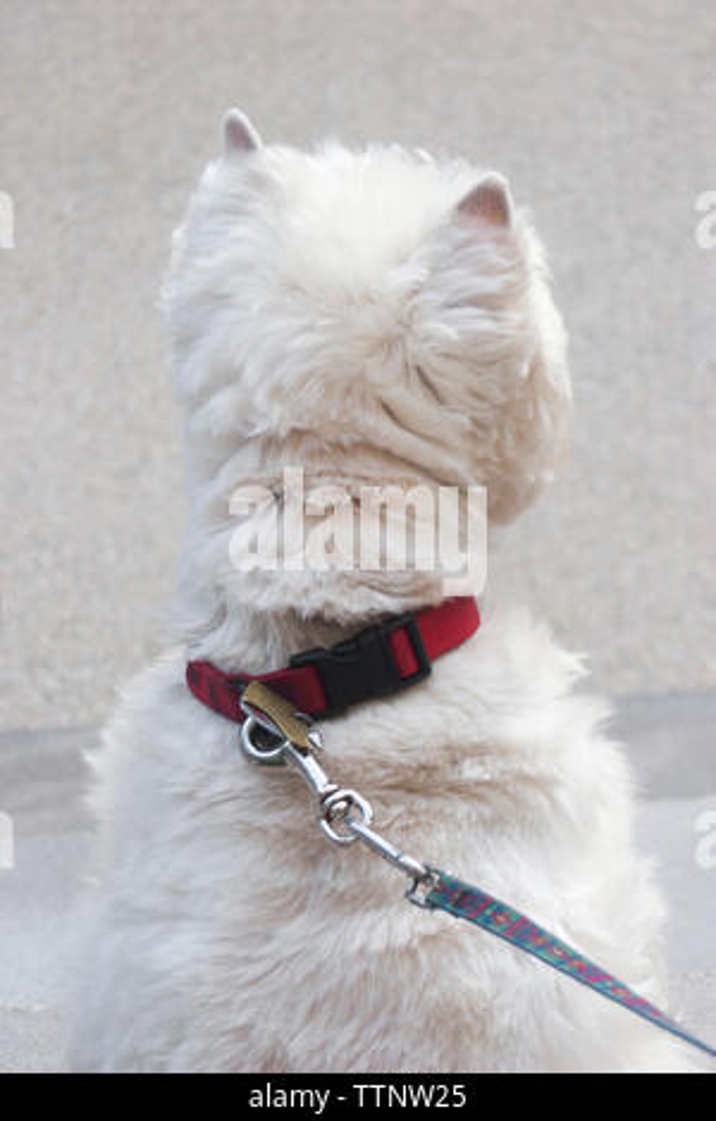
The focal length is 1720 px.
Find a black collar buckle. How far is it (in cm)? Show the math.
Position in the image: (366, 664)
Edges: (321, 680), (423, 645)
Apparent size = √((423 - 321)² + (680 - 645)²) = 108 px
Physical size ≈ 4.5 cm
Distance = focal length × physical size / apparent size = 1720 × 4.5 / 108 = 71.7 cm
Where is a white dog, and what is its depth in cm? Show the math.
Position in the image: (447, 757)
Edges: (354, 156), (361, 1064)
Apparent size = √((361 - 354)² + (1064 - 156)²) = 908 px
Physical size ≈ 38.2 cm
Distance = focal length × physical size / apparent size = 1720 × 38.2 / 908 = 72.4 cm
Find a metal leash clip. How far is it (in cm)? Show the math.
Position in the image: (332, 800)
Edges: (242, 695), (426, 905)
Apparent size = √((426 - 242)² + (905 - 695)²) = 279 px
Physical size ≈ 11.2 cm
Distance = focal length × physical size / apparent size = 1720 × 11.2 / 279 = 69.0 cm
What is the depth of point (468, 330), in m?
0.73
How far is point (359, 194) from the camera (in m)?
0.75
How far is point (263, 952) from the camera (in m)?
0.68
